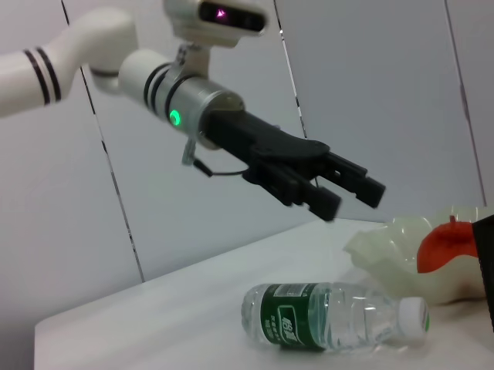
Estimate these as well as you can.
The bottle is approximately 6 centimeters in width.
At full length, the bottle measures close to 18 centimeters.
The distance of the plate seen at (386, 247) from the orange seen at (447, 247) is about 12 centimeters.
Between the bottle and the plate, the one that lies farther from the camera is the plate.
